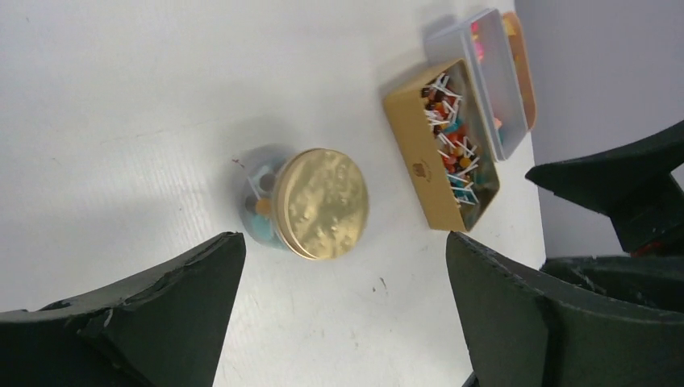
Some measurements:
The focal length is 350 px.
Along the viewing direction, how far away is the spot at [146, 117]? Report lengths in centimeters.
About 23.6 cm.
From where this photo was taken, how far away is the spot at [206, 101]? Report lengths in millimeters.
About 264 mm.
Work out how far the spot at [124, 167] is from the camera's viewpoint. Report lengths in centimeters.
About 22.7 cm.
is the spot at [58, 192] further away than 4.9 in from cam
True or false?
True.
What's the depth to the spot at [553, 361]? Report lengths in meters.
About 0.071 m.
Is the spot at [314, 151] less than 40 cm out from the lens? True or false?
True.
